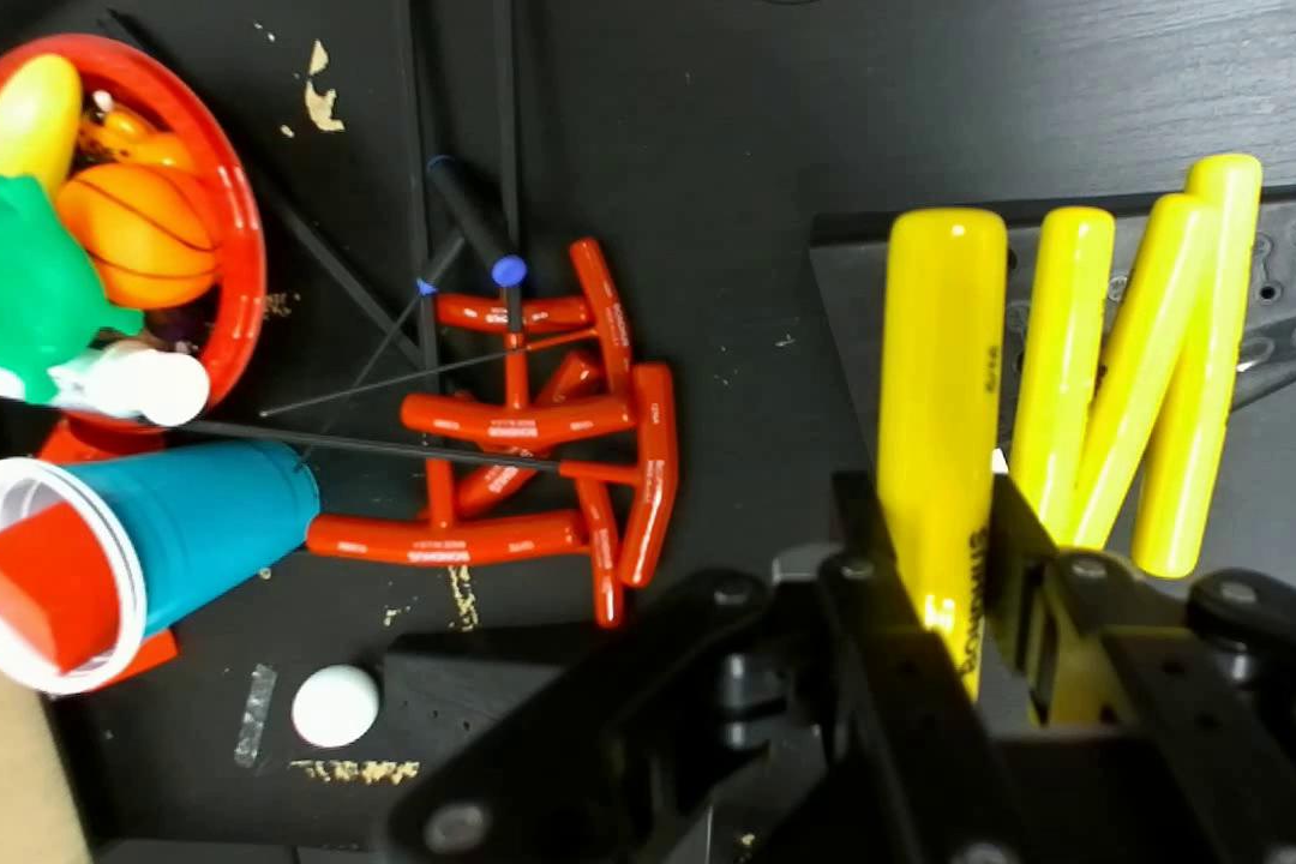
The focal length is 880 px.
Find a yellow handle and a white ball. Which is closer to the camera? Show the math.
Yellow handle: pixel (947, 265), depth ≈ 14.2 cm
White ball: pixel (334, 700), depth ≈ 44.5 cm
Depths: 14.2 < 44.5
Answer: yellow handle
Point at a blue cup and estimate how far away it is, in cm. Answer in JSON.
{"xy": [216, 502], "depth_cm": 39.5}
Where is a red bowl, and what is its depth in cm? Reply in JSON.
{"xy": [120, 70], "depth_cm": 36.9}
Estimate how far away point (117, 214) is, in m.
0.347
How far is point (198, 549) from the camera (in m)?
0.378
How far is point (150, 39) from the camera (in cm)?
42.2
